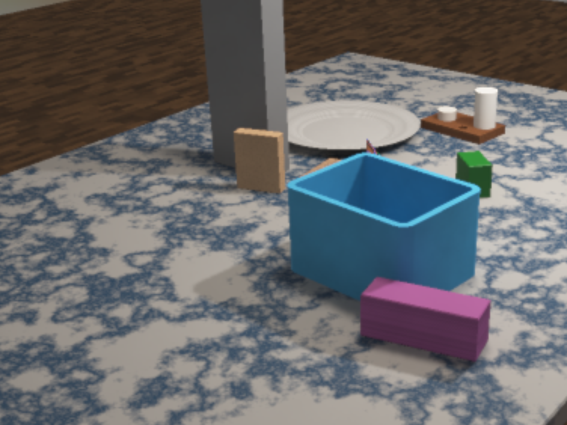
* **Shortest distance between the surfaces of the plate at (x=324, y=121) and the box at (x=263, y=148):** 0.121m
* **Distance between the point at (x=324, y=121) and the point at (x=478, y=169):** 0.378m
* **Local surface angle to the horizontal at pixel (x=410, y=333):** 90°
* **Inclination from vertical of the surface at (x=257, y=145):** 0°
